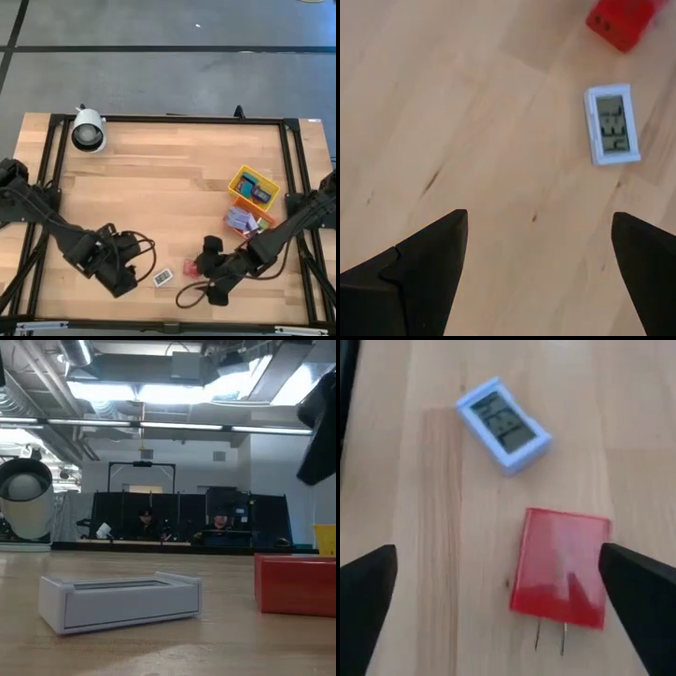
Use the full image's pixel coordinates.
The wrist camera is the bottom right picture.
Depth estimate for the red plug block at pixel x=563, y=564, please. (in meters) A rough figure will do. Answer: That's 0.16 m.
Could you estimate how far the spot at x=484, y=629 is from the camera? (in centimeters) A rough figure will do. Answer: Approximately 17 cm.
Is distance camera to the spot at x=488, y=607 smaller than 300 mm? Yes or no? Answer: yes
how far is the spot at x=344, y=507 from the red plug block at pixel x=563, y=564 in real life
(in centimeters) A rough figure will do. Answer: Straight line: 15 cm.
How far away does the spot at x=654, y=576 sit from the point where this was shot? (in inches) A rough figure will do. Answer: The depth is 3 in.
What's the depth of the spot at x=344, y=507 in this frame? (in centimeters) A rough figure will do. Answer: Looks like 20 cm.
